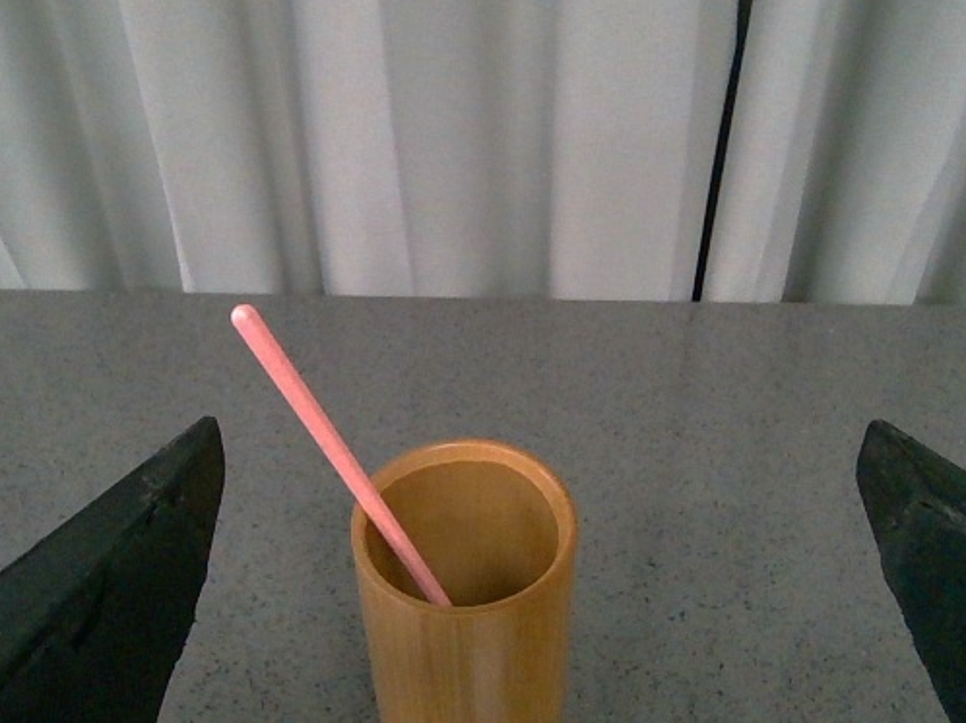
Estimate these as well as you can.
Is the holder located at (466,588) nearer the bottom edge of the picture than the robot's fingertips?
yes
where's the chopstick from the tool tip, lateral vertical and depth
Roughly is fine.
left 5 centimetres, down 11 centimetres, forward 12 centimetres
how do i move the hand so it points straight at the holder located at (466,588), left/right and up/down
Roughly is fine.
left 1 centimetre, down 23 centimetres
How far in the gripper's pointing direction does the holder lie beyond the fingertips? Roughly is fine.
15 centimetres
